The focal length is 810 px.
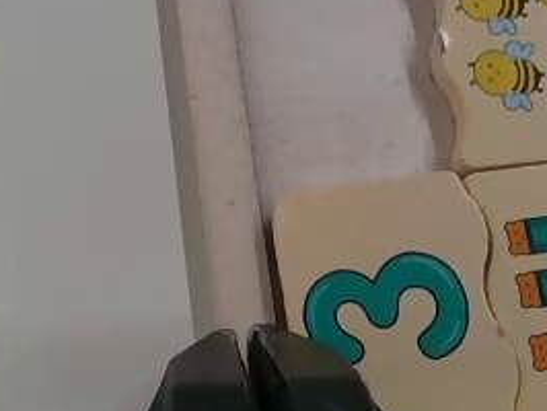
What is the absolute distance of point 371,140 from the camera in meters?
0.118

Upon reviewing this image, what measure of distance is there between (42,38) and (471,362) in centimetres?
7.8

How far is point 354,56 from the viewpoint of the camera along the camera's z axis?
0.121 meters

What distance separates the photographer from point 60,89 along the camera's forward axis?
0.120 m

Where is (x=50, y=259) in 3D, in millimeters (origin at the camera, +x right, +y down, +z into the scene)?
(-32, 8, 112)

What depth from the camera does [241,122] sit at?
11.8cm

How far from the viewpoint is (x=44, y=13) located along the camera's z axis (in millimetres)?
123

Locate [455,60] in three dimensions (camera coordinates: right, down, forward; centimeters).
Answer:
(2.5, -2.0, 12.1)

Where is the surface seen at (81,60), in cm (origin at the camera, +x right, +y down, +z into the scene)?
(-2.9, -2.2, 12.1)

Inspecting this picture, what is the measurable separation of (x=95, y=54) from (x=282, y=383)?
0.208 ft

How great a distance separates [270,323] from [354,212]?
20 millimetres

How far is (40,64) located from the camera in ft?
0.396

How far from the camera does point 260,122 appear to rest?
11.8cm

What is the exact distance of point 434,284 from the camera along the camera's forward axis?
11.1 centimetres

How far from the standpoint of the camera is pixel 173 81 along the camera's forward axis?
0.395 ft

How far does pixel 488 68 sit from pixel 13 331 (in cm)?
7.7

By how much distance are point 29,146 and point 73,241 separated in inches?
0.63
